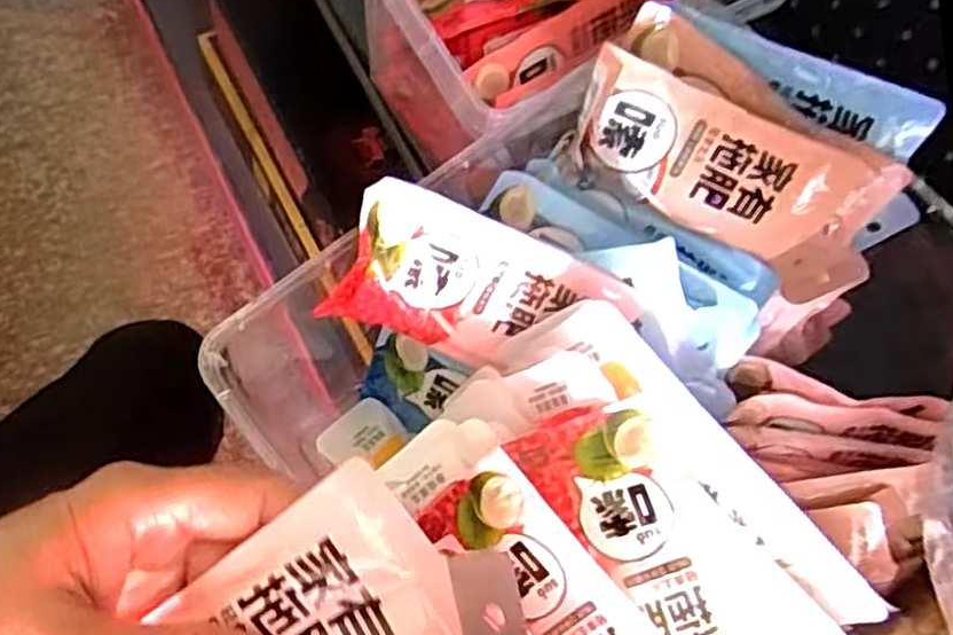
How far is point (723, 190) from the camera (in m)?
0.362
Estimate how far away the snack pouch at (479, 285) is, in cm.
36.2
